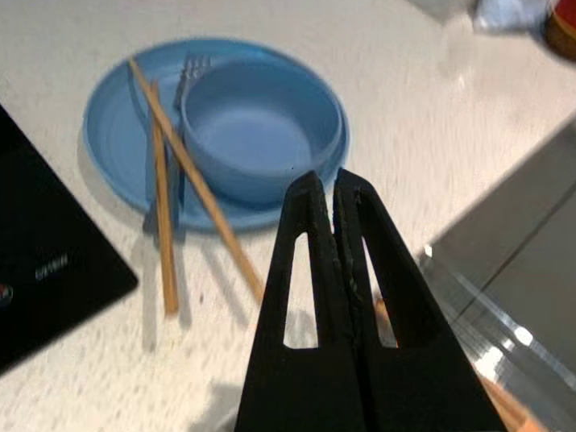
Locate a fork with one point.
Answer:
(185,85)

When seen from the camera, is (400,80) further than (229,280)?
Yes

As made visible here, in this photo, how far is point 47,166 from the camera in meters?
0.379

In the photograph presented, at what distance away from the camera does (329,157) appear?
0.377m

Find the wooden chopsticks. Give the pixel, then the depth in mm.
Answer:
(164, 214), 342 mm

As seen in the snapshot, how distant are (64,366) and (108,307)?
4.2cm

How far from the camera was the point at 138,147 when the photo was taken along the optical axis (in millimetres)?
392

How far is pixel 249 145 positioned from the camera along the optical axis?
40.3 centimetres

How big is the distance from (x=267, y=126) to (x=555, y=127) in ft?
0.909

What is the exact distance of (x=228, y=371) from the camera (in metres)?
0.312

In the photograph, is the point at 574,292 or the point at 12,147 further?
the point at 574,292

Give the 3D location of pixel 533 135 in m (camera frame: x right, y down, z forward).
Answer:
(0.224, -0.074, 0.472)

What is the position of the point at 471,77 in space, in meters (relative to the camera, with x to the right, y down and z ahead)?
(0.182, -0.138, 0.514)

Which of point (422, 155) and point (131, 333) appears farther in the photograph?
point (422, 155)

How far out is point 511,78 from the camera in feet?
1.707

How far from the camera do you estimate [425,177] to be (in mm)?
423

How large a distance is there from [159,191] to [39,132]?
12.8 centimetres

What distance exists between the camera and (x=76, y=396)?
0.967 ft

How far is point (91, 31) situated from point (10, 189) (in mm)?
194
